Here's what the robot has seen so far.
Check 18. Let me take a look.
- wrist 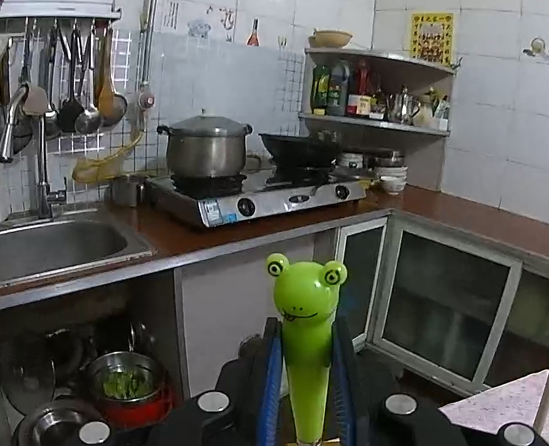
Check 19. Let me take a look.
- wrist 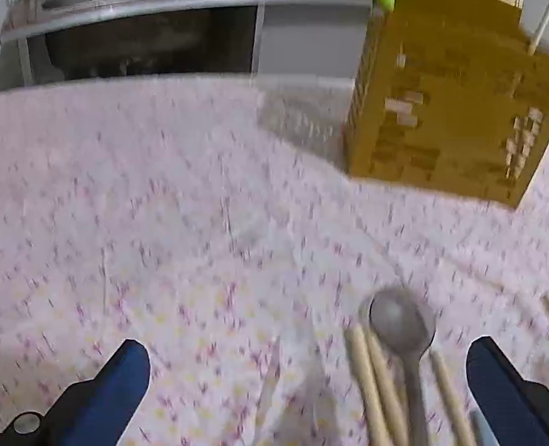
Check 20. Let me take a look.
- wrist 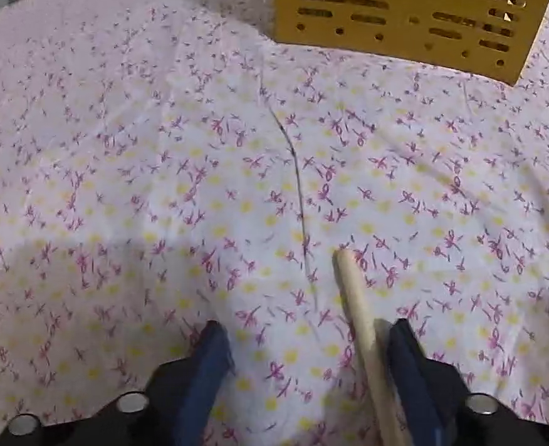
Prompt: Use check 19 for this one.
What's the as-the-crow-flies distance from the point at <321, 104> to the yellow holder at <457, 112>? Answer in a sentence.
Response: I get 16 cm.

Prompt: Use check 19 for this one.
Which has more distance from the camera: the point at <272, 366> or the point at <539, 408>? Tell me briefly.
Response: the point at <272, 366>

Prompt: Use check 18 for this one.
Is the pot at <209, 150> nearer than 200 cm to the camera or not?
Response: yes

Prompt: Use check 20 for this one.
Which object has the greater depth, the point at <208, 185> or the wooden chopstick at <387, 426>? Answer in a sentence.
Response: That's the point at <208, 185>.

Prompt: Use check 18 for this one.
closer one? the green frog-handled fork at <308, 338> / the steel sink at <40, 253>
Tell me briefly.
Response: Looks like the green frog-handled fork.

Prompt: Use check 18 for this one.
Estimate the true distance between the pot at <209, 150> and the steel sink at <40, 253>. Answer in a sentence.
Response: They're about 54 cm apart.

